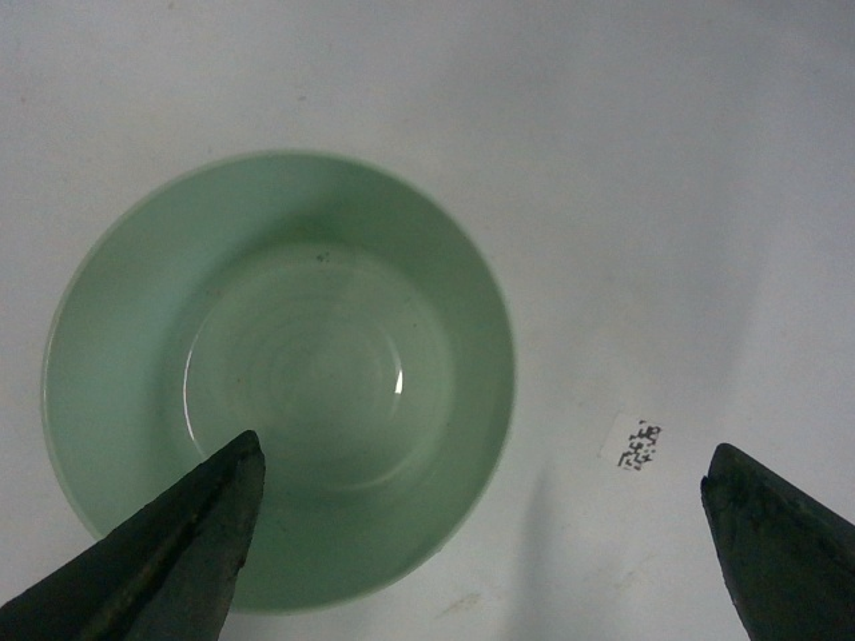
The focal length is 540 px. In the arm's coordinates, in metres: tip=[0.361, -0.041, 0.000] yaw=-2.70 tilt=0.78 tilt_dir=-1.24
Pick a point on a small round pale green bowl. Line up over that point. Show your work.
Small round pale green bowl: at (281, 382)
Spot straight below the gripper: (444, 457)
Offset right in the image ≈ -0.055 m
Offset up in the image ≈ 0.024 m
Image right, in the arm's axes = (cos(yaw), sin(yaw)) = (cos(-2.70), sin(-2.70)) = (-0.904, -0.427)
Image up, in the arm's axes = (-sin(yaw), cos(yaw)) = (0.427, -0.904)
Move = offset right × image right + offset up × image up = -0.055 × (-0.904, -0.427) + 0.024 × (0.427, -0.904) = (0.060, 0.002) m
Target = tip + move = (0.361, -0.041) + (0.060, 0.002) = (0.421, -0.039) m
Length of the move = √(0.060² + 0.002²) = 0.060 m
Lined up before the move (within 0.02 m)? 0.060 ≥ 0.02, so no
